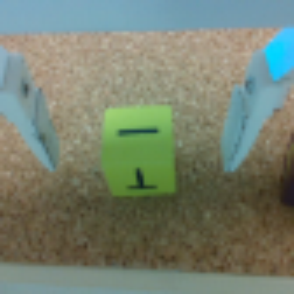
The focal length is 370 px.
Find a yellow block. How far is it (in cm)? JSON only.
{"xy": [145, 152], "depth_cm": 16.4}
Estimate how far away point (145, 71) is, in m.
0.25
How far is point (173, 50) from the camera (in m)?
0.26
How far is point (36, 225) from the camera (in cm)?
19.5
